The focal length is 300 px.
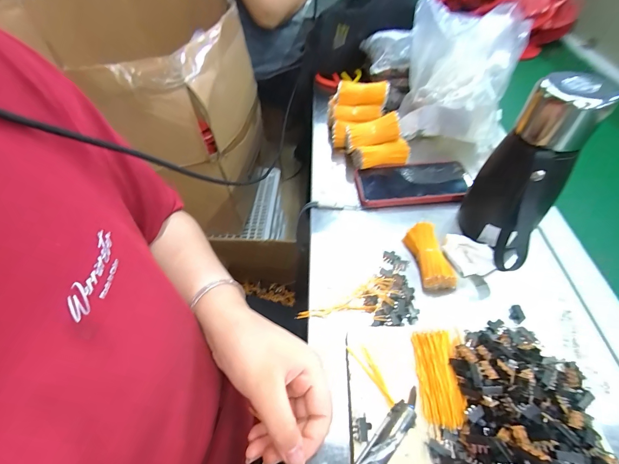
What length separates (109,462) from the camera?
0.177 metres

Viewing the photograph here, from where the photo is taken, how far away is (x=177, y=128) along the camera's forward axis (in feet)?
2.130

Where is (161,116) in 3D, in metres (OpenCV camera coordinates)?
(-0.303, -0.237, 0.629)

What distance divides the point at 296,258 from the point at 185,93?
0.491m

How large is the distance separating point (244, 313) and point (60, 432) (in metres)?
0.135

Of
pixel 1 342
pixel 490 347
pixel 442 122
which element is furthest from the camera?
pixel 442 122

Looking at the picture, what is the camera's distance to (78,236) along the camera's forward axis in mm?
194

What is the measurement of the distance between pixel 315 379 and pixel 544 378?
0.190 m

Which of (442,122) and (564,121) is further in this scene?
(442,122)

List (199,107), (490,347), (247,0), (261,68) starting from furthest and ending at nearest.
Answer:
(261,68)
(247,0)
(199,107)
(490,347)

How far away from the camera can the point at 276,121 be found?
1.788 meters

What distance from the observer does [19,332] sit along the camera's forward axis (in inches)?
6.11

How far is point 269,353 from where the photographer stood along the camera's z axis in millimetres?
240

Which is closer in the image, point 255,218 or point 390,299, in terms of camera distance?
point 390,299

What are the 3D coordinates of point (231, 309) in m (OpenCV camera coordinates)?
(-0.069, 0.068, 0.269)

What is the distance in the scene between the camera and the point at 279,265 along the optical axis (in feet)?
2.985

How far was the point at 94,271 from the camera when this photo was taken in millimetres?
194

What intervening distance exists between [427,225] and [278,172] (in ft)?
2.902

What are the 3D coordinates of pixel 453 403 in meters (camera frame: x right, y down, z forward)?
(0.120, 0.143, 0.249)

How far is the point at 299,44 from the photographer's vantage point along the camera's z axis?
3.473 feet

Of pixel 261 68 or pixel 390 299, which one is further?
pixel 261 68

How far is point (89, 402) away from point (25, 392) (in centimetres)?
3.2

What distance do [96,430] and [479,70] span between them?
580 millimetres
